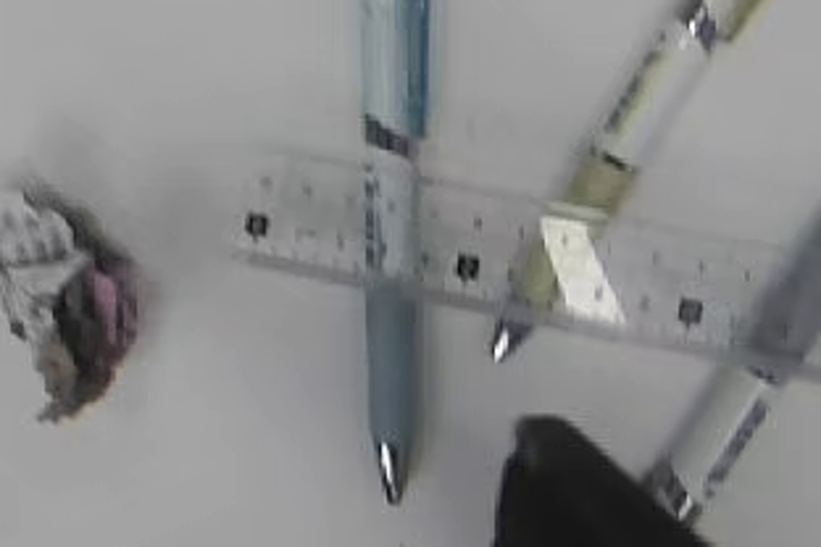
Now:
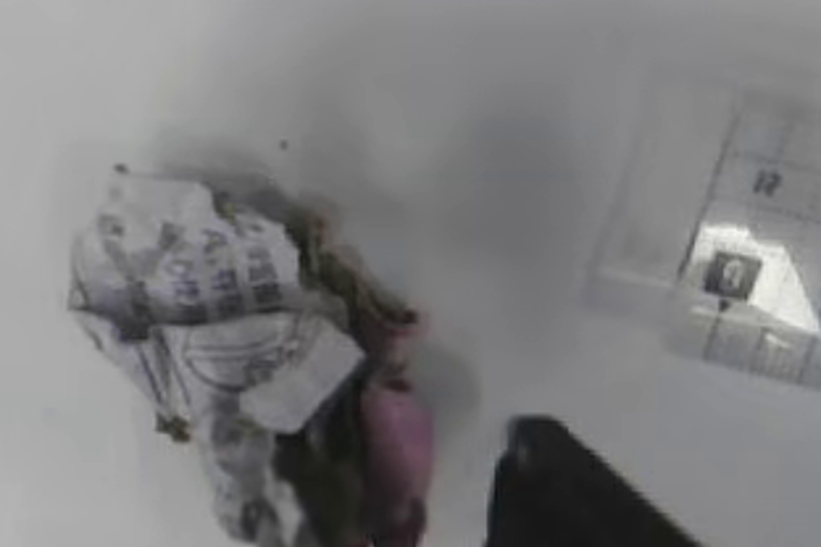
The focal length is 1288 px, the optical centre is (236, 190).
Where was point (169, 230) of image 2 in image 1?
[7, 215]
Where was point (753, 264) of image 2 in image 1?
[265, 219]
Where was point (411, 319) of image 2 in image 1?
[128, 261]
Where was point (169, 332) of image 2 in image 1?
[11, 271]
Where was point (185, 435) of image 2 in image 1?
[24, 333]
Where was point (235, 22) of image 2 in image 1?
[42, 125]
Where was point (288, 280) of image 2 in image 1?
[68, 245]
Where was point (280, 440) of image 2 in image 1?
[53, 302]
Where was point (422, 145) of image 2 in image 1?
[131, 180]
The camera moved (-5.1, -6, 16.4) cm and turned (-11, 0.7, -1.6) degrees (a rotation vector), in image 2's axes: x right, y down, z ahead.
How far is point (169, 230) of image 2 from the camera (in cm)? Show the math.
In image 1: (7, 215)
Lens distortion: small
Corrected for the turn = (7, 215) rotated by (11, -0.7, 1.6) degrees = (-10, -42)
Shift in y = -42 - 230 = -272 px
Pixels from centre = -42 - 190 = -232 px
Depth = (focal length · move down - pixels from centre · move ahead) / shift = (1288 · (-6) - (-232) · 16.4) / (-272) = (-7728 - (-3804.8)) / (-272) = -3923.2 / (-272) = 14.4 cm
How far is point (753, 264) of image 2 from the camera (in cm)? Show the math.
In image 1: (265, 219)
Lens distortion: small
Corrected for the turn = (265, 219) rotated by (11, -0.7, 1.6) degrees = (252, -30)
Shift in x = 252 - 753 = -501 px
Pixels from centre = 252 - 236 = 16 px
Depth = (focal length · move right - pixels from centre · move ahead) / shift = (1288 · (-5.1) - 16 · 16.4) / (-501) = (-6568.8 - 262.4) / (-501) = -6831.2 / (-501) = 13.6 cm
